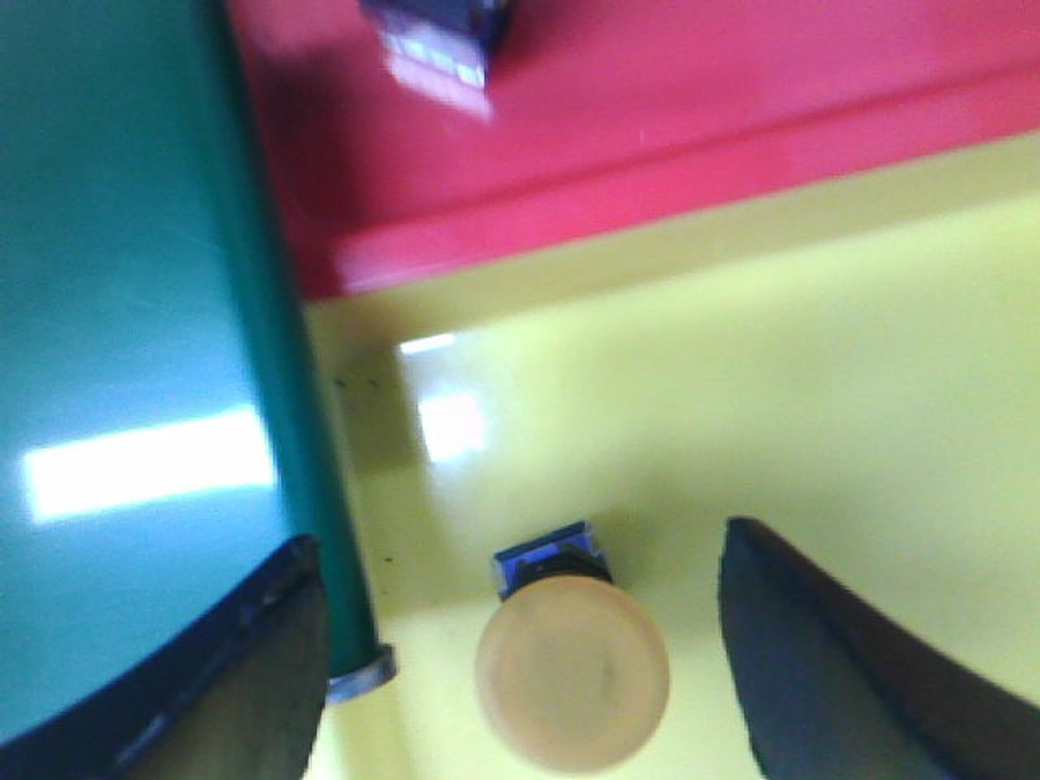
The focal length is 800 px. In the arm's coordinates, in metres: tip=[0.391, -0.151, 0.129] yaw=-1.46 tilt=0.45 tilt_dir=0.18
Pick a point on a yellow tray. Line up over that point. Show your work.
Yellow tray: at (810, 358)
Where the gripper would land: (545, 517)
Gap right in the picture ≈ 0.077 m
Gap up in the picture ≈ 0.044 m
Picture right, in the arm's axes = (cos(yaw), sin(yaw)) = (cos(-1.46), sin(-1.46)) = (0.111, -0.994)
Picture up, in the arm's axes = (-sin(yaw), cos(yaw)) = (0.994, 0.111)
Move = gap right * picture right + gap up * picture up = 0.077 * (0.111, -0.994) + 0.044 * (0.994, 0.111) = (0.052, -0.072) m
New position = tip + move = (0.391, -0.151) + (0.052, -0.072) = (0.443, -0.223) m
Length of the move = sqrt(0.052^2 + (-0.072)^2) = 0.089 m
Lined up to begin with (within 0.02 m)? 0.089 >= 0.02, so no
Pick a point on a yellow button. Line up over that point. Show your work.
Yellow button: at (572, 658)
Where the gripper would land: (545, 517)
Gap right in the picture ≈ 0.006 m
Gap up in the picture ≈ -0.021 m
Picture right, in the arm's axes = (cos(yaw), sin(yaw)) = (cos(-1.46), sin(-1.46)) = (0.111, -0.994)
Picture up, in the arm's axes = (-sin(yaw), cos(yaw)) = (0.994, 0.111)
Move = gap right * picture right + gap up * picture up = 0.006 * (0.111, -0.994) + (-0.021) * (0.994, 0.111) = (-0.020, -0.008) m
New position = tip + move = (0.391, -0.151) + (-0.020, -0.008) = (0.371, -0.159) m
Length of the move = sqrt((-0.020)^2 + (-0.008)^2) = 0.022 m
Lined up to begin with (within 0.02 m)? 0.022 >= 0.02, so no
